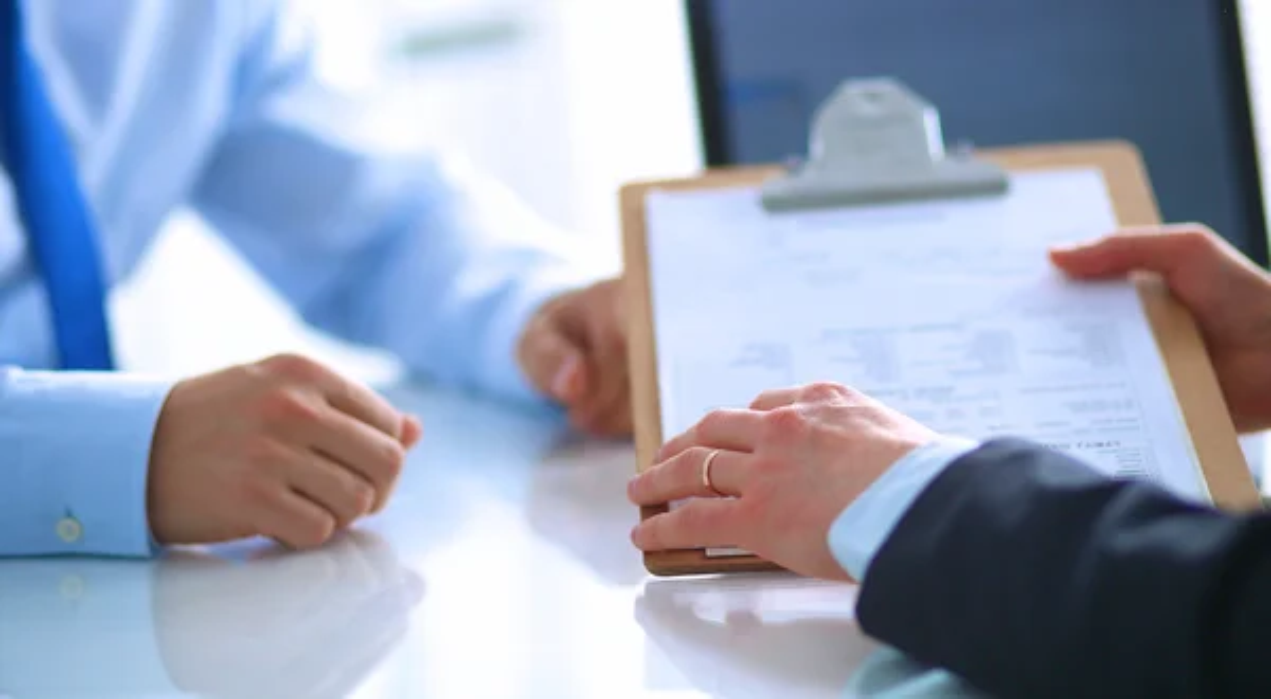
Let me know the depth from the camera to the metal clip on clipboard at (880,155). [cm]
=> It's about 98.1 centimetres away.
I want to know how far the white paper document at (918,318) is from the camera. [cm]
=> Its depth is about 90.0 centimetres.
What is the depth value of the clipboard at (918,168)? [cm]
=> 97.5 centimetres.
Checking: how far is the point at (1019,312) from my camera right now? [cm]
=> Its depth is about 90.1 centimetres.
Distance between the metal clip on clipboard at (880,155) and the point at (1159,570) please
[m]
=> Roughly 0.354 metres in a straight line.
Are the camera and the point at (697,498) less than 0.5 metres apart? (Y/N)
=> N
